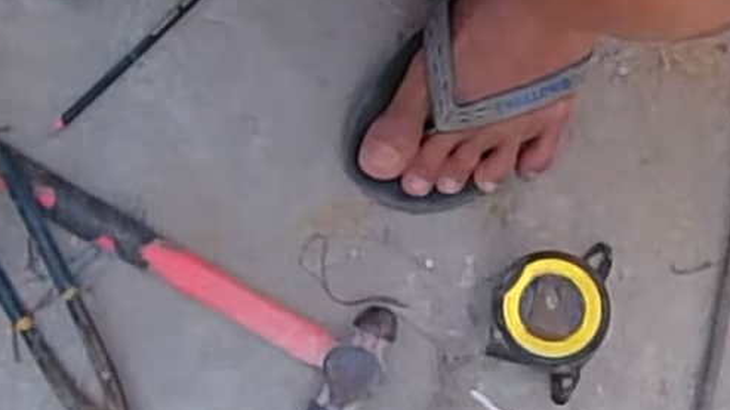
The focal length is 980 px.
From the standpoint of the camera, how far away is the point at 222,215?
0.643 metres

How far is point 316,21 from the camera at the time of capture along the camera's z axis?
0.656 metres

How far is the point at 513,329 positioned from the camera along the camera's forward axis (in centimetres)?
58.1

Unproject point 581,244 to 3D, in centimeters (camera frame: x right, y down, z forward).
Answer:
(13.8, 2.5, 62.7)

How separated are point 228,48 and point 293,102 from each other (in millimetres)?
60

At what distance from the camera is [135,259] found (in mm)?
618

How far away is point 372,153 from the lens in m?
0.615

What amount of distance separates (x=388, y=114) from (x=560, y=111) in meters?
0.108

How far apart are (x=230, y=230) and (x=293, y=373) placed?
0.331ft

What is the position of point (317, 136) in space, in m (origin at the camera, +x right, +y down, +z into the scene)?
(-0.031, -0.045, 0.644)

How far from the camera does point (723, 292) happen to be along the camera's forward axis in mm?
610

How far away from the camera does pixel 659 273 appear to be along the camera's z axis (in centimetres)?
61.8

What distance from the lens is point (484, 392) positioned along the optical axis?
611 millimetres

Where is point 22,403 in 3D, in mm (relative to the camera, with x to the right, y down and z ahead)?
(-211, 122, 620)

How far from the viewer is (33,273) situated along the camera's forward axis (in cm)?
64.0

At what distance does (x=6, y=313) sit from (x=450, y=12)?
1.095ft

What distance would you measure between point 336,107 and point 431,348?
0.551ft

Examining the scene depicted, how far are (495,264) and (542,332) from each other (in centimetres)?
6.3
